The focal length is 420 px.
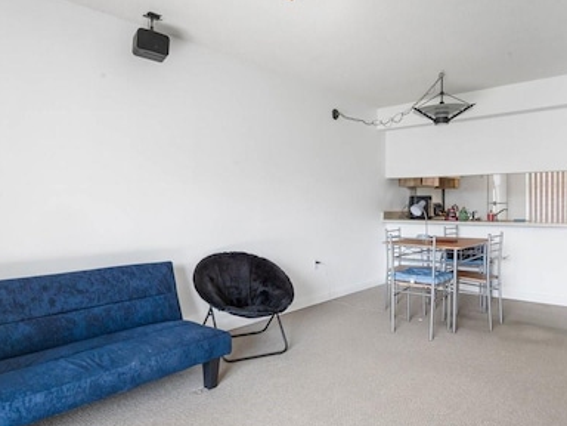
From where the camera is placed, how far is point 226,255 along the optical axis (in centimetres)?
359

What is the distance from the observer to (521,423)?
234 cm

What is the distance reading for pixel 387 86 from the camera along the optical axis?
496 cm

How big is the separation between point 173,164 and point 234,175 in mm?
672

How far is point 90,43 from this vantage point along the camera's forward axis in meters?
2.91

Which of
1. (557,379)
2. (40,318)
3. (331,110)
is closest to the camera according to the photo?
(40,318)

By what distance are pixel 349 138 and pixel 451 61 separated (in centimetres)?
158

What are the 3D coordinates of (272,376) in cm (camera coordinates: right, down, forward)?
(-9, 113, 288)

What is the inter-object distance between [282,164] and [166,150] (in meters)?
1.43

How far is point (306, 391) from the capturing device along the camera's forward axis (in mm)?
2677

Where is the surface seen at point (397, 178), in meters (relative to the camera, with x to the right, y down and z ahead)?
(1.62, -0.50, 6.16)

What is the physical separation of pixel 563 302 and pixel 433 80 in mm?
2902

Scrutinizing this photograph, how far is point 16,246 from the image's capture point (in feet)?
8.36

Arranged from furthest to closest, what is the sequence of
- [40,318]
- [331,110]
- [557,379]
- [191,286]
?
1. [331,110]
2. [191,286]
3. [557,379]
4. [40,318]

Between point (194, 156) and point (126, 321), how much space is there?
153 cm

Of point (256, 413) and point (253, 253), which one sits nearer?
point (256, 413)

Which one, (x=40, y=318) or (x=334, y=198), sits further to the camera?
(x=334, y=198)

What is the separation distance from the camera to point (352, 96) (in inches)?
213

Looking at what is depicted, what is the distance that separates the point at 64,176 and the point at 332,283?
3357 mm

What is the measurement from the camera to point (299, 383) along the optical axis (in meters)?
2.78

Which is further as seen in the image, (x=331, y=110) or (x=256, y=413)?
(x=331, y=110)

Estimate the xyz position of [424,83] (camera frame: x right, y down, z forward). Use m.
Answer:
(1.57, -1.46, 4.84)

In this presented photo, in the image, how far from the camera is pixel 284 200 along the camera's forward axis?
4.46 metres
